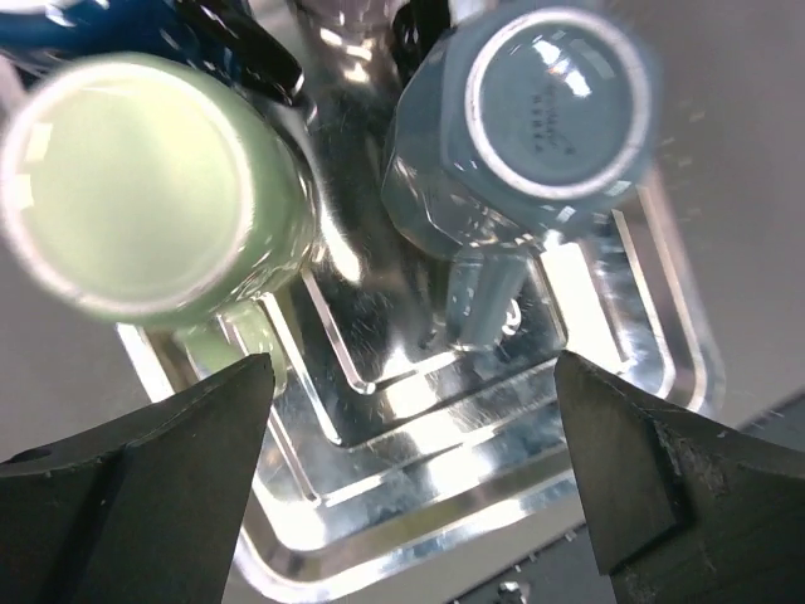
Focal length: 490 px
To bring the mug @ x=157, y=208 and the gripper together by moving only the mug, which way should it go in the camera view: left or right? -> right
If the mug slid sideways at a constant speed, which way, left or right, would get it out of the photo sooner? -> left
